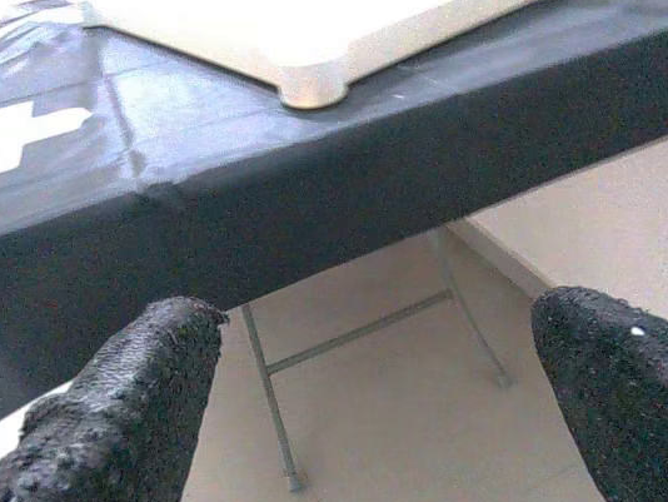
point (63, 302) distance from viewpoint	0.338 meters.
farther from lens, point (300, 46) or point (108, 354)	Point (300, 46).
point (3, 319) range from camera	0.328 meters.
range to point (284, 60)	0.387 meters.
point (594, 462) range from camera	0.081 meters.
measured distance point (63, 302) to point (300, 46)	0.247 meters.
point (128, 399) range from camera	0.065 meters.
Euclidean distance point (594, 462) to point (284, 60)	0.361 meters.
